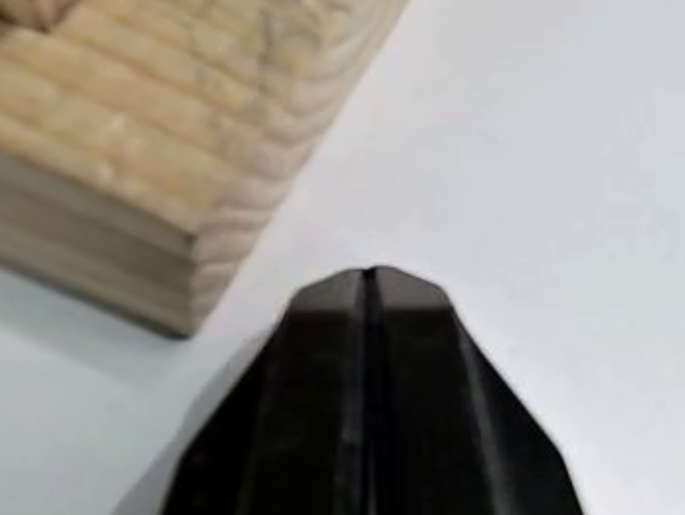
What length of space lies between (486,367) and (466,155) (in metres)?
0.060

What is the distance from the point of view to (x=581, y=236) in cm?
11.5

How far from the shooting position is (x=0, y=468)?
8.5cm

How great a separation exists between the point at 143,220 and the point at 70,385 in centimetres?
3.1

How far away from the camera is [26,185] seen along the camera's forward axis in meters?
0.084

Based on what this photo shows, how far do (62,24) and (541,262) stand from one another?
89 mm

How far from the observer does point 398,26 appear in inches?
5.42

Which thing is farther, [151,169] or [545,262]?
[545,262]

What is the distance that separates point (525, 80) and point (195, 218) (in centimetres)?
8.9

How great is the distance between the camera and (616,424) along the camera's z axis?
0.098m

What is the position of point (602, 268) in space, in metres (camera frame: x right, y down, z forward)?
(0.049, 0.002, 0.112)

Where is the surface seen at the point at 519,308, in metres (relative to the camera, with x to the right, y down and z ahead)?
(0.032, 0.009, 0.107)

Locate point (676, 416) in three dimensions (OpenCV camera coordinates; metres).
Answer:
(0.055, 0.026, 0.099)

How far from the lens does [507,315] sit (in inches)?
4.15

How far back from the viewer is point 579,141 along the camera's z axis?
12.7 centimetres

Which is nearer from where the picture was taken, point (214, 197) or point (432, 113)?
point (214, 197)

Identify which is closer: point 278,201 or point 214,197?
point 214,197

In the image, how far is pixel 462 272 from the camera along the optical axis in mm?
108

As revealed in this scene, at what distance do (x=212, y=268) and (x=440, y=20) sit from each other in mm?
87

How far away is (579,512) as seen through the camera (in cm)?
6.1

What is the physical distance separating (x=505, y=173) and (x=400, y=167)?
0.022 meters
